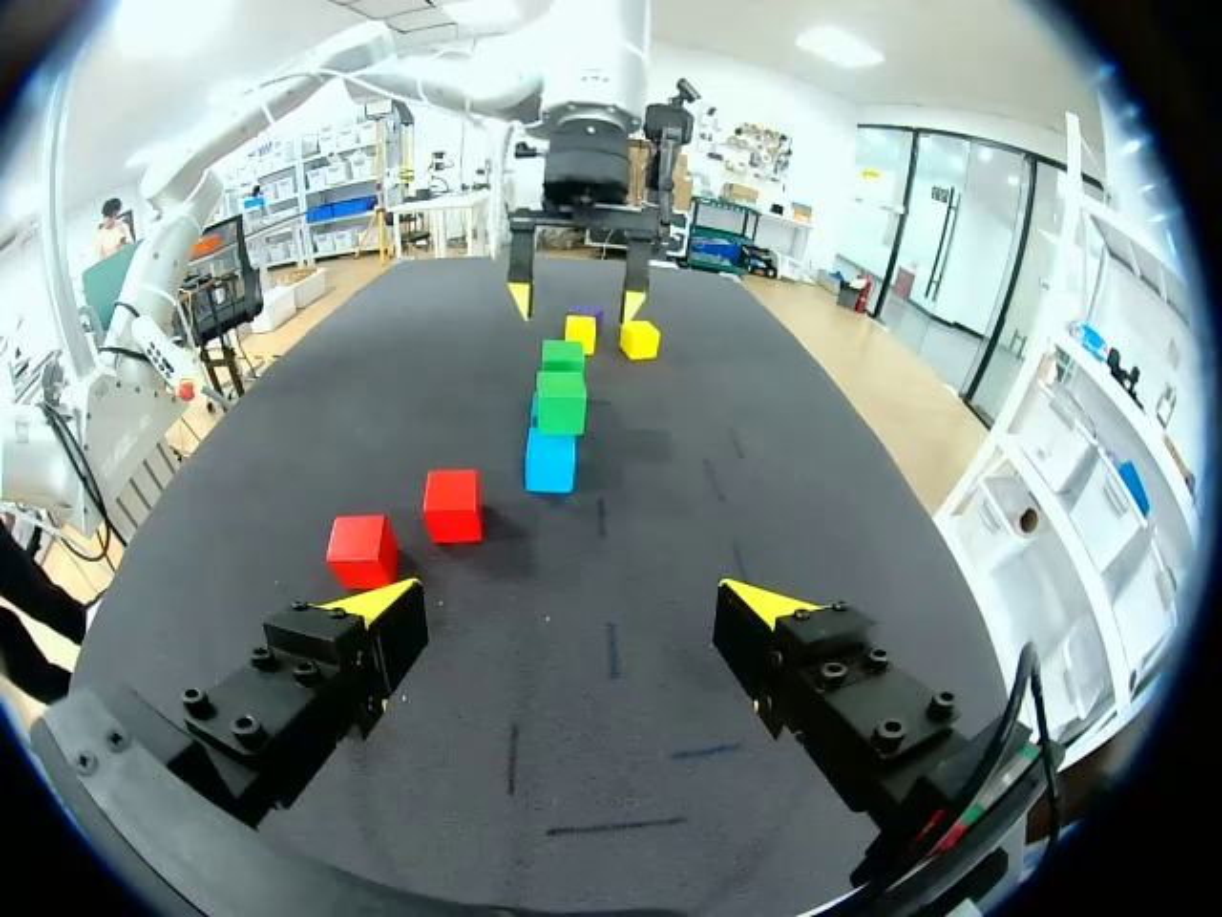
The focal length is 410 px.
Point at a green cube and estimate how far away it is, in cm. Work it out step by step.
Pixel: (562, 390)
Edges: (561, 373), (561, 434)
Size in the image = 434 − 373 = 61 px
Actual size ≈ 3.9 cm
Distance from the camera = focal length × actual size / size in the image = 410 × 3.9 / 61 = 26.2 cm
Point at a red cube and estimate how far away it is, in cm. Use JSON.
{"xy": [451, 491], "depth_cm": 21.4}
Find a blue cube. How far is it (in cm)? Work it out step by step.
Pixel: (548, 453)
Edges: (550, 436), (550, 491)
Size in the image = 491 − 436 = 55 px
Actual size ≈ 3.5 cm
Distance from the camera = focal length × actual size / size in the image = 410 × 3.5 / 55 = 26.1 cm
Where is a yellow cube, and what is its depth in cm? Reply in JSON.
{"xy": [638, 335], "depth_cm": 39.6}
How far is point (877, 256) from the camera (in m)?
3.276
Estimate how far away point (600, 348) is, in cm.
42.5
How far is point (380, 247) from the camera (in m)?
3.207
